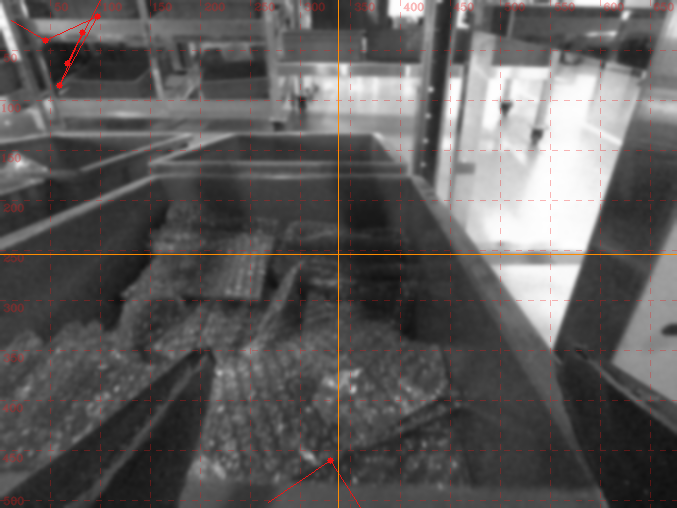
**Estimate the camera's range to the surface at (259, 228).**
0.531 m

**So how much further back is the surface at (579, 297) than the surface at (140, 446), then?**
0.182 m

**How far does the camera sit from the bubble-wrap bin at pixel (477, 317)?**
0.236 m

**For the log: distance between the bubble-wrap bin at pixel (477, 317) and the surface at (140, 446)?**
0.199 m

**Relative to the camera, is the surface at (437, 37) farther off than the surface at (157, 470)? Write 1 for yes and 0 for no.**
1

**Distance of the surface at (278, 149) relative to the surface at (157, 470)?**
0.970 m

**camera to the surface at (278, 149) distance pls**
0.999 m

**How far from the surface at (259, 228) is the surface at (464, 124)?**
0.464 m

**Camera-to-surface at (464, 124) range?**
0.787 m

